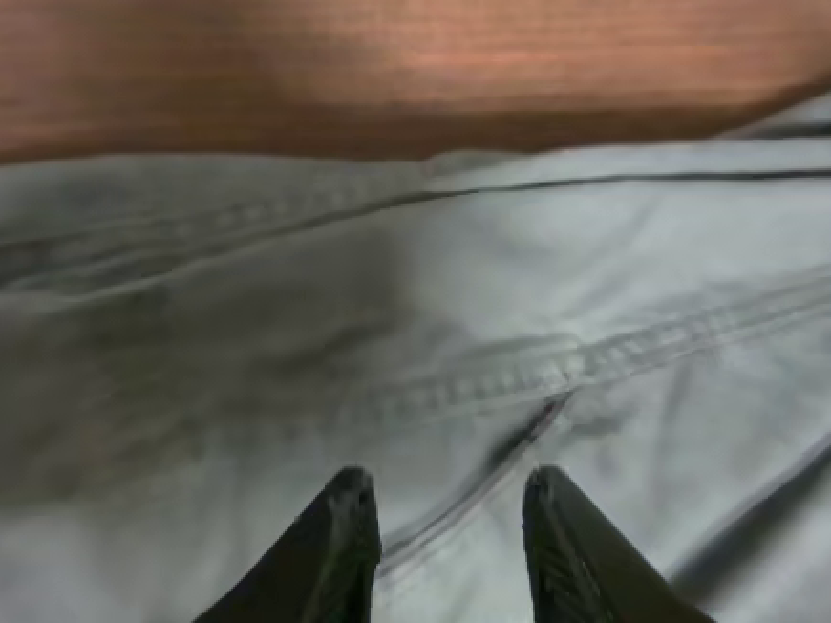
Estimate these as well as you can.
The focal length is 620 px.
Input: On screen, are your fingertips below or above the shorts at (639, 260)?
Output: below
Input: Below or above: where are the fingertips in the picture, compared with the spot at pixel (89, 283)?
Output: below
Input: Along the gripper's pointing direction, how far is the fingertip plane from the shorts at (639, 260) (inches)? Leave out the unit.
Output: 4.6
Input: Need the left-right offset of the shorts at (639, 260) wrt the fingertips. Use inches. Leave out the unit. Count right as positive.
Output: 2.5
